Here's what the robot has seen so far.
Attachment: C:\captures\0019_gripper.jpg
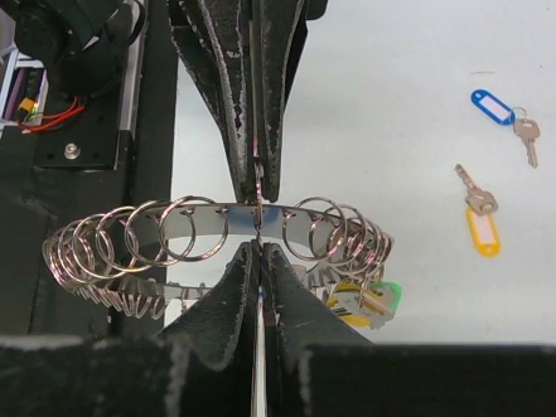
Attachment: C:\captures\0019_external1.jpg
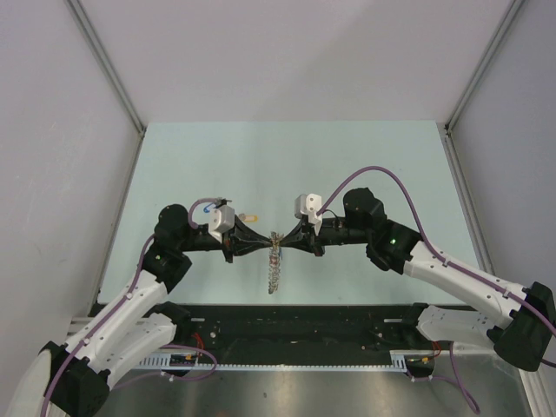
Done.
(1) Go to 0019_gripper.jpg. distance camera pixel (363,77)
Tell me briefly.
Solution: 0.497 m, roughly.
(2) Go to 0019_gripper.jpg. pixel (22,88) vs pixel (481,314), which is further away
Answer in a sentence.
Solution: My answer is pixel (22,88).
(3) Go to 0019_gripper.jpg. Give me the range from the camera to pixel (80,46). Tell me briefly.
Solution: 0.373 m from the camera.
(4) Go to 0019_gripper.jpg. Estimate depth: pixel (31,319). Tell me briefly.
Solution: Estimated at 0.376 m.
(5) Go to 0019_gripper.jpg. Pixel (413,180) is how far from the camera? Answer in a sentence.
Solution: It's about 0.449 m away.
